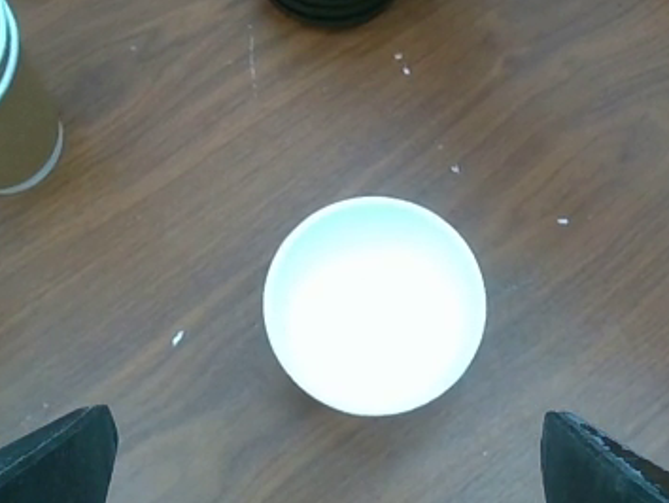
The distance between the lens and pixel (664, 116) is 41.4 cm.
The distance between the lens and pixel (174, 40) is 42.8 cm.
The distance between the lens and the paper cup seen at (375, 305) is 30.0 cm.
